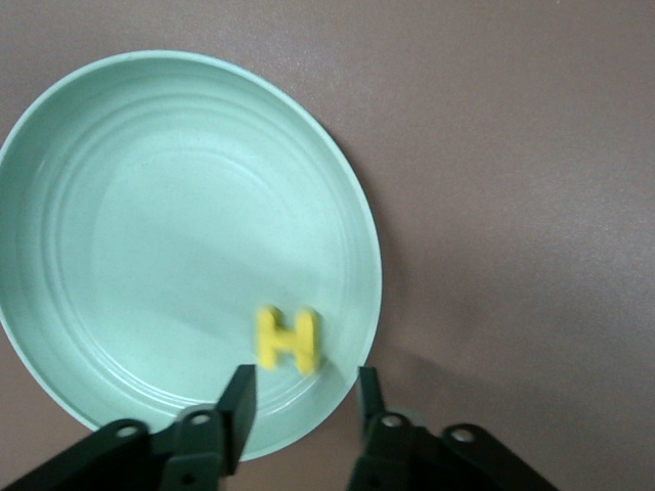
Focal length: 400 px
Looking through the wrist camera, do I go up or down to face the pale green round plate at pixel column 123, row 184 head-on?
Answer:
Up, toward the pale green round plate at pixel column 123, row 184.
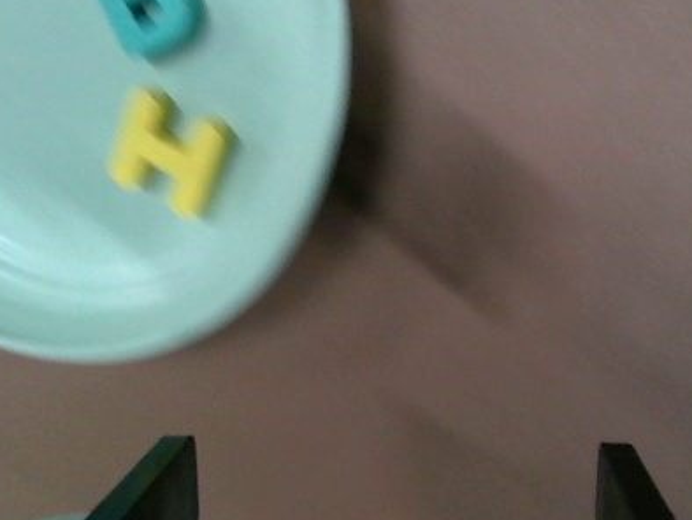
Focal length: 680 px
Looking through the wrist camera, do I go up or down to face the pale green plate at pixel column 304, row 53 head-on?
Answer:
Up, toward the pale green plate at pixel column 304, row 53.
